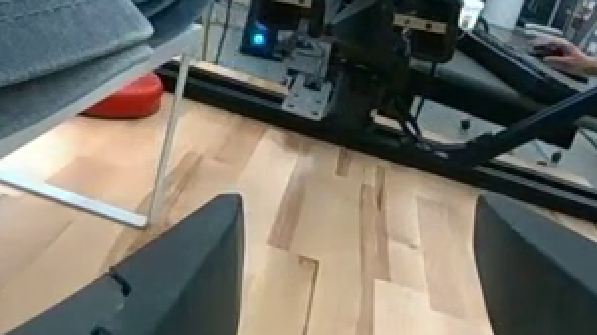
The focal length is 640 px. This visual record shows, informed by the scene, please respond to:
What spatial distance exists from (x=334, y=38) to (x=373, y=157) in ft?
0.795

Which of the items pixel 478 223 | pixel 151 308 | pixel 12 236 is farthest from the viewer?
pixel 12 236

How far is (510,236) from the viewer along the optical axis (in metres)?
0.090

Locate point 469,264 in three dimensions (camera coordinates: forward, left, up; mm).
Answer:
(589, -154, -86)

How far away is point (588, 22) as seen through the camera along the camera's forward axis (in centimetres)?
292.2

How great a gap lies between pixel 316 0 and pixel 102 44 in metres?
0.422

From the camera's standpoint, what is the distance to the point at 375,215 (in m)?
0.636

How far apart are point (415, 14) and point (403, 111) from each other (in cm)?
19.8

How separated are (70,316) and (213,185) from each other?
21.43 inches

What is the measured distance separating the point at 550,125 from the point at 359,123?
0.722 feet

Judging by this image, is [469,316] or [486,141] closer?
[469,316]

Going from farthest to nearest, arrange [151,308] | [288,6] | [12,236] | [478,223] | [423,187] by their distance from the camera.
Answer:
[423,187]
[288,6]
[12,236]
[478,223]
[151,308]

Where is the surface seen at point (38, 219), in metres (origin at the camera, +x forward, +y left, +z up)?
(0.484, 0.193, -0.037)

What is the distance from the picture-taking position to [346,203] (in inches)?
25.35

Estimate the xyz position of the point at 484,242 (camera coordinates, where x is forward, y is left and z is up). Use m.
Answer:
(0.101, -0.029, -0.011)

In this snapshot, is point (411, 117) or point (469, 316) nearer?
point (469, 316)

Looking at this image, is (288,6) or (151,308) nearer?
(151,308)

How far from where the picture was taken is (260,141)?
74.1 centimetres

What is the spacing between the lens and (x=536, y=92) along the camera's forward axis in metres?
0.911

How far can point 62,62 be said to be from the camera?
0.576ft

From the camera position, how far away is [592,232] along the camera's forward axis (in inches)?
28.64

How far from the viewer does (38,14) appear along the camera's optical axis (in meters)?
0.175

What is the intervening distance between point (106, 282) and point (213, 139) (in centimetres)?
64.2
